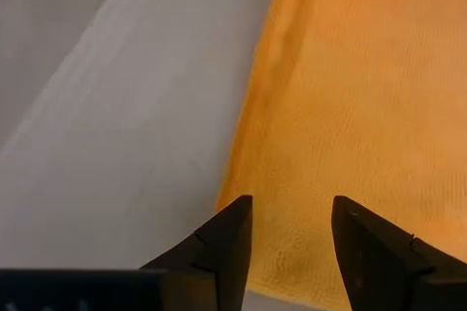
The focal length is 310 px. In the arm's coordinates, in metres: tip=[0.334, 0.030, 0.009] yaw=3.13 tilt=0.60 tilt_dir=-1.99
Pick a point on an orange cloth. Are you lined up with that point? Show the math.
Orange cloth: pixel (407, 114)
Spot straight below the gripper: (282, 212)
Offset right in the image ~ 0.061 m
Offset up in the image ~ 0.045 m
Image right, in the arm's axes = (cos(yaw), sin(yaw)) = (cos(3.13), sin(3.13)) = (-1.000, 0.012)
Image up, in the arm's axes = (-sin(yaw), cos(yaw)) = (-0.012, -1.000)
Move = offset right * image right + offset up * image up = 0.061 * (-1.000, 0.012) + 0.045 * (-0.012, -1.000) = (-0.062, -0.044) m
Goal = tip + move = (0.334, 0.030) + (-0.062, -0.044) = (0.272, -0.014) m
Distance to move = sqrt((-0.062)**2 + (-0.044)**2) = 0.076 m
Lined up (within 0.02 m)? 0.076 >= 0.02, so no
